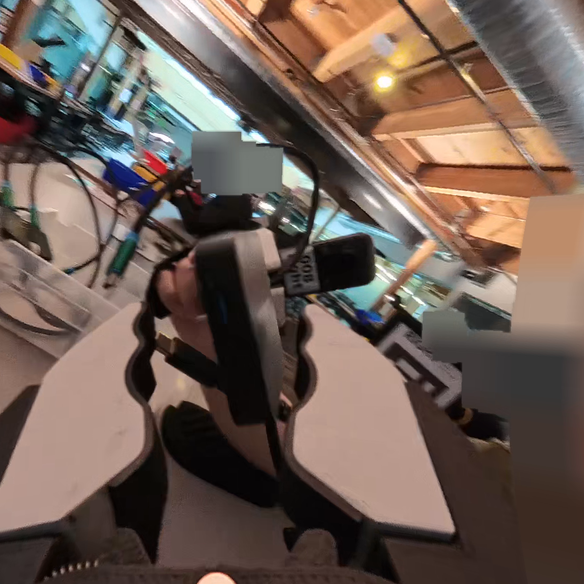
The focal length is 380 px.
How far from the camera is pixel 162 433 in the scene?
431 millimetres

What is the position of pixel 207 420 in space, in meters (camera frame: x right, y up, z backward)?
(-0.119, -0.181, -0.492)

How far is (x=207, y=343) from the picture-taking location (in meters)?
0.33

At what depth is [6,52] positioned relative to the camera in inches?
143.74

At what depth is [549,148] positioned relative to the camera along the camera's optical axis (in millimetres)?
4537

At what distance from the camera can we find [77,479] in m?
0.06

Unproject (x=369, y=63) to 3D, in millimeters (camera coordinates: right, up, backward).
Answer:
(905, 2875, -5541)

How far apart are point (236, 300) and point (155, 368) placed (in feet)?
1.54

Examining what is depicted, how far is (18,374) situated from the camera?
347 mm

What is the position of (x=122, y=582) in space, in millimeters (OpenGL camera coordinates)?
(-22, -39, -43)

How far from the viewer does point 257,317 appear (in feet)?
0.40

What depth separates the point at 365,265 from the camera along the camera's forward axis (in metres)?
0.34

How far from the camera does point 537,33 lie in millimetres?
2455
